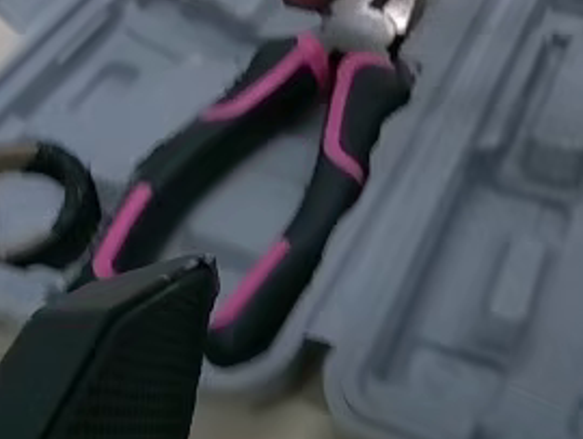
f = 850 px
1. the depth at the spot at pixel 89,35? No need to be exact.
0.28 metres.
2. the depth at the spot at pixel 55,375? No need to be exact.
0.07 metres.
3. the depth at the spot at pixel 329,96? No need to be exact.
0.25 metres.
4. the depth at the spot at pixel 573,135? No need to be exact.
0.22 metres.
